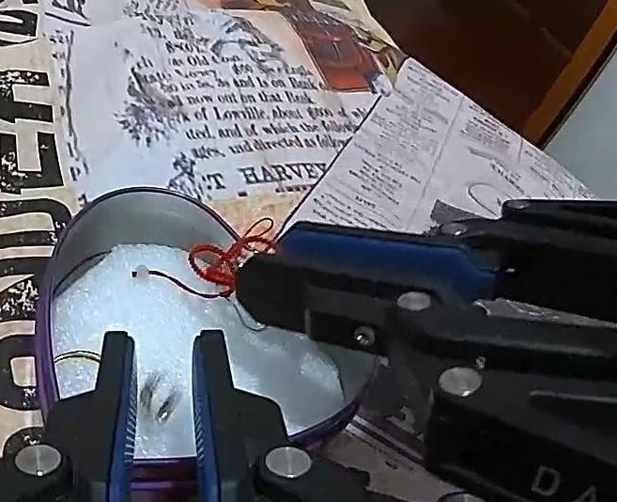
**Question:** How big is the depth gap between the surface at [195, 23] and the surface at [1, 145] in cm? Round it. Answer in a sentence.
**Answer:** With the surface at [1, 145] set to zero depth, the surface at [195, 23] sits at 10 cm.

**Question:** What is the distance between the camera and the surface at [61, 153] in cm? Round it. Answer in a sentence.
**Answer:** Relative to the camera, the surface at [61, 153] sits at a depth of 22 cm.

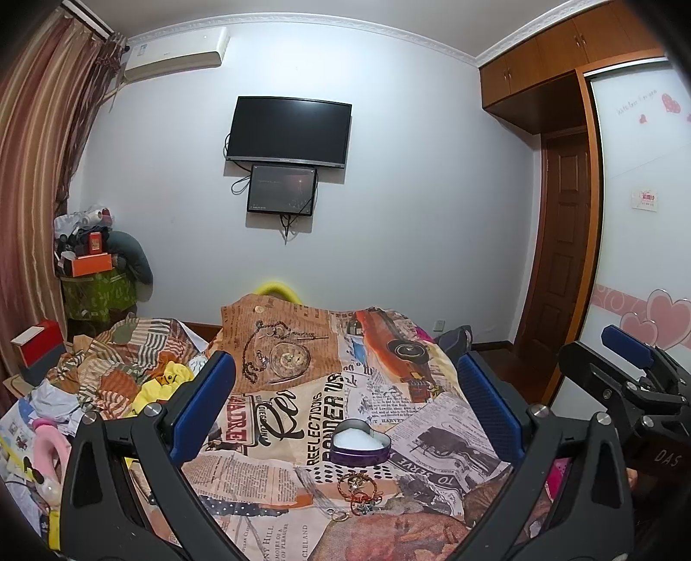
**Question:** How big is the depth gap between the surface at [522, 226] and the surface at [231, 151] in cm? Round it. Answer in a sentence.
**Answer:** With the surface at [231, 151] set to zero depth, the surface at [522, 226] sits at 56 cm.

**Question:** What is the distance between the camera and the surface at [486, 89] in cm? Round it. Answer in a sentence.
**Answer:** Relative to the camera, the surface at [486, 89] sits at a depth of 151 cm.

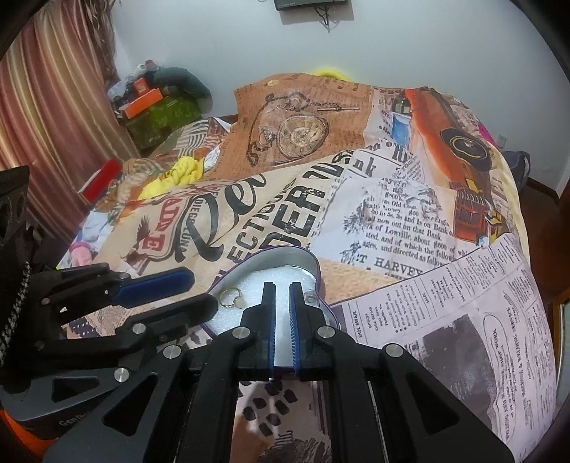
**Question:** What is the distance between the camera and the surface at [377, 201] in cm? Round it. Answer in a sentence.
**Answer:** Relative to the camera, the surface at [377, 201] sits at a depth of 23 cm.

